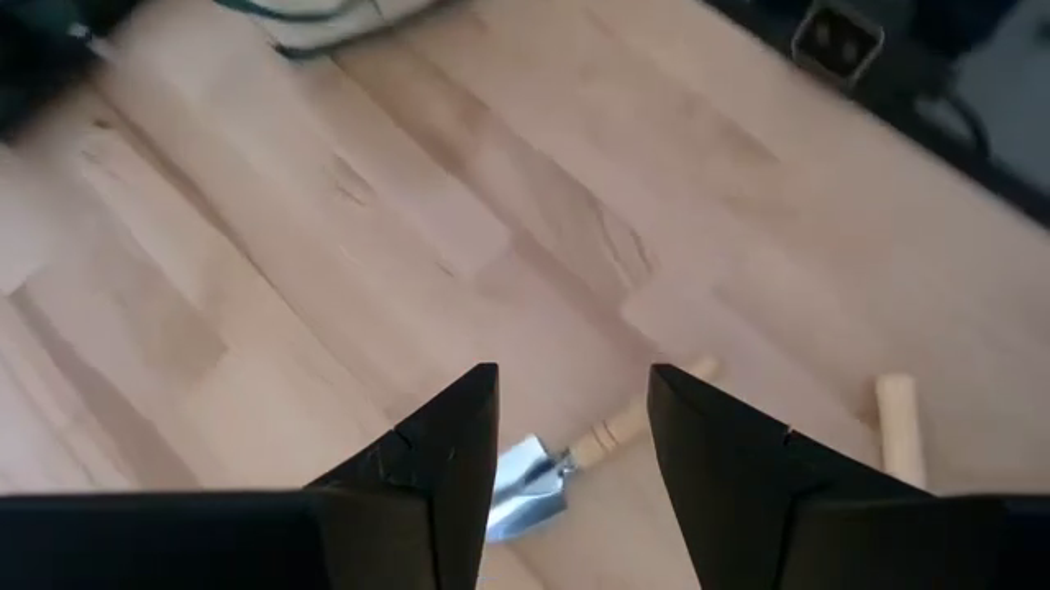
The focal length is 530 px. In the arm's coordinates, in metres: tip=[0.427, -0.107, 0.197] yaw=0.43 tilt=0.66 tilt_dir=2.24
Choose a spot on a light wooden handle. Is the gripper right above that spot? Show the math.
Light wooden handle: at (624, 428)
Where the gripper would land: (613, 431)
Offset right in the picture ≈ 0.005 m
Offset up in the picture ≈ 0.002 m
Picture right, in the arm's axes = (cos(yaw), sin(yaw)) = (cos(0.43), sin(0.43)) = (0.909, 0.417)
Picture up, in the arm's axes = (-sin(yaw), cos(yaw)) = (-0.417, 0.909)
Move = offset right × picture right + offset up × picture up = 0.005 × (0.909, 0.417) + 0.002 × (-0.417, 0.909) = (0.004, 0.004) m
Target = tip + move = (0.427, -0.107) + (0.004, 0.004) = (0.431, -0.103) m
Distance to move = √(0.004² + 0.004²) = 0.006 m
Lined up (within 0.02 m)? 0.006 < 0.02, so yes
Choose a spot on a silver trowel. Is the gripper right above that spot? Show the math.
Silver trowel: at (534, 489)
Where the gripper would land: (613, 431)
Offset right in the picture ≈ -0.045 m
Offset up in the picture ≈ -0.030 m
Picture right, in the arm's axes = (cos(yaw), sin(yaw)) = (cos(0.43), sin(0.43)) = (0.909, 0.417)
Picture up, in the arm's axes = (-sin(yaw), cos(yaw)) = (-0.417, 0.909)
Move = offset right × picture right + offset up × picture up = -0.045 × (0.909, 0.417) + (-0.030) × (-0.417, 0.909) = (-0.028, -0.046) m
Target = tip + move = (0.427, -0.107) + (-0.028, -0.046) = (0.399, -0.153) m
Distance to move = √((-0.028)² + (-0.046)²) = 0.054 m
Lined up (within 0.02 m)? 0.054 ≥ 0.02, so no
